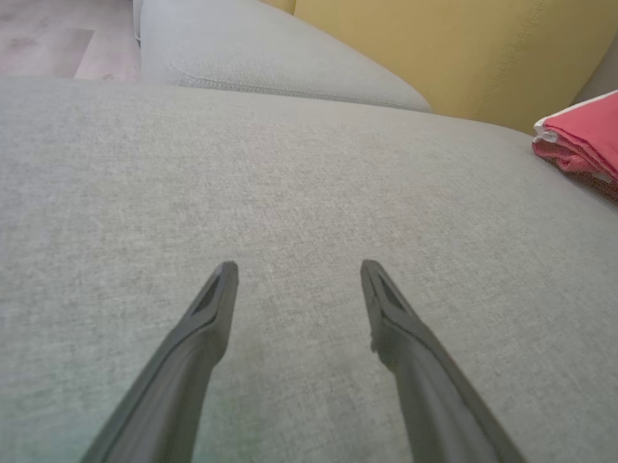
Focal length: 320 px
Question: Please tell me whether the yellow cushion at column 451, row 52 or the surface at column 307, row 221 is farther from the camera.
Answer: the yellow cushion at column 451, row 52

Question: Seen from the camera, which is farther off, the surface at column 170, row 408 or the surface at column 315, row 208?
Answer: the surface at column 315, row 208

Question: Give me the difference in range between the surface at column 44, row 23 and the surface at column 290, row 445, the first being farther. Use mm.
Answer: approximately 1565 mm

